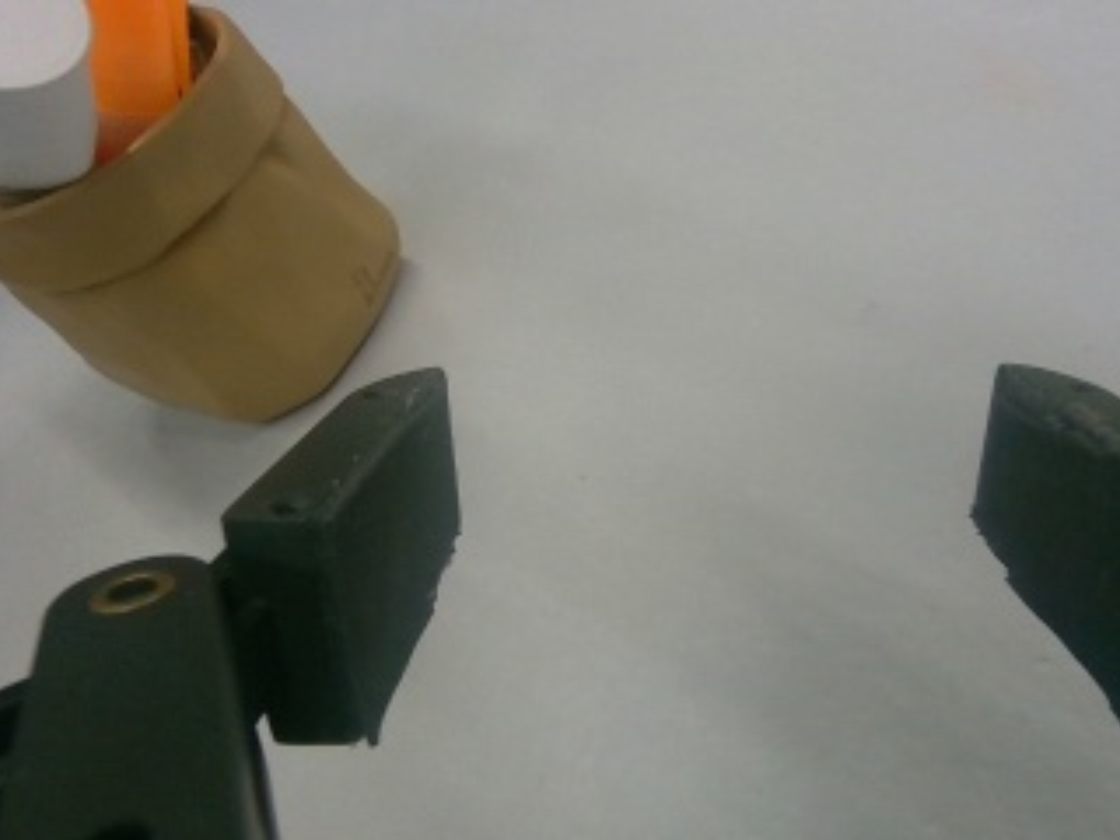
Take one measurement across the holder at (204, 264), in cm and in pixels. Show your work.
Physical size ≈ 7.3 cm
Edges: (53, 327), (305, 120)
Size in pixels = sqrt((305 - 53)^2 + (327 - 120)^2) = 326 px
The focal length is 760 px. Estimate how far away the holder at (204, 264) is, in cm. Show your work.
Distance from the camera = focal length * physical size / size in pixels = 760 * 7.3 / 326 = 17.0 cm
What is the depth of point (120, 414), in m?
0.216
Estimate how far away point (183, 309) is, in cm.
16.7
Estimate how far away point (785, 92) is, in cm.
24.5
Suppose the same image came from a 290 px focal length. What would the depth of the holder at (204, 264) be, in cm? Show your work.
Distance from the camera = focal length * physical size / size in pixels = 290 * 7.3 / 326 = 6.5 cm
